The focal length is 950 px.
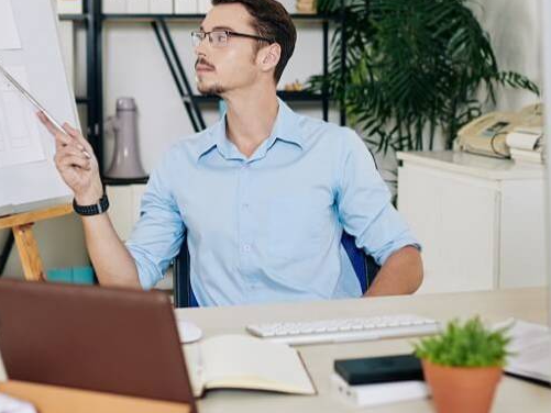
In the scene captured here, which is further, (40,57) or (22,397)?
(40,57)

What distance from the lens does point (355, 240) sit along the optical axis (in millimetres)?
2036

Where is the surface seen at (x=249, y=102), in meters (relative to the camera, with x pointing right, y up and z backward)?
(-0.06, 0.23, -2.07)

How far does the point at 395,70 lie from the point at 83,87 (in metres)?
1.39

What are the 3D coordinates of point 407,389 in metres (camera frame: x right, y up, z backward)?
(0.15, -0.21, -1.12)

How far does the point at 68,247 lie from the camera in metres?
4.13

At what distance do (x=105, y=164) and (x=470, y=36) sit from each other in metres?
1.67

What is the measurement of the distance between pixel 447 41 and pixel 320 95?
67 centimetres

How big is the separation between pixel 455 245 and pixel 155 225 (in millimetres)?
1451

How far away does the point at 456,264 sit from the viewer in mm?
3200

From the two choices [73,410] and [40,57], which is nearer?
[73,410]

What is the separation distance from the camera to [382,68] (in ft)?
11.9

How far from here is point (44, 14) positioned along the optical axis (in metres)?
2.18

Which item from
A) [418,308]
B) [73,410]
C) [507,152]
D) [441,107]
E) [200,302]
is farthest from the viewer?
[441,107]

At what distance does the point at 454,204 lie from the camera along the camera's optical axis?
3.19 metres

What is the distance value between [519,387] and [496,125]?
7.35ft

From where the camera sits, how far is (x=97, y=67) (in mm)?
3874

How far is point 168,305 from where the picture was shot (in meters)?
0.88

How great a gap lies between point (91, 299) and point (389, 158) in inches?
142

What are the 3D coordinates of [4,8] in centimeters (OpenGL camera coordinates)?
(-60, 44, -208)

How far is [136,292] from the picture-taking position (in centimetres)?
90

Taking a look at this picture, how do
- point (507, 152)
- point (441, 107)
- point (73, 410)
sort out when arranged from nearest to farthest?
point (73, 410) → point (507, 152) → point (441, 107)

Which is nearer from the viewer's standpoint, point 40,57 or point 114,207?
point 40,57
